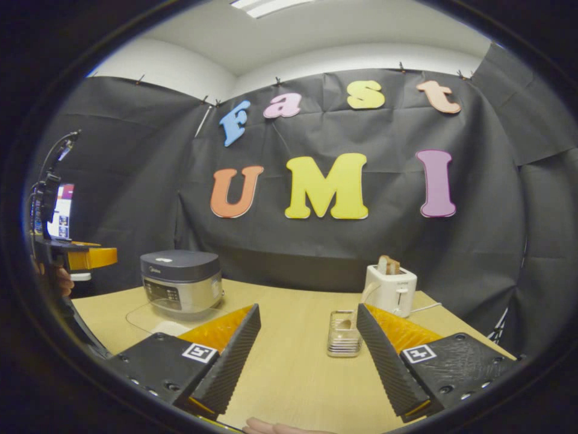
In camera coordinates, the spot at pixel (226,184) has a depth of 1102 millimeters.
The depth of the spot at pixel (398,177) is 686 millimeters.
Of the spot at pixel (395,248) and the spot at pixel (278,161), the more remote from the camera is the spot at pixel (278,161).
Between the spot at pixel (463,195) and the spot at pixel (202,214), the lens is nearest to the spot at pixel (463,195).
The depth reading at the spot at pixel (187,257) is 596 millimeters.
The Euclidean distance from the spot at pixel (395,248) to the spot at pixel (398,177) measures 317 millimeters.
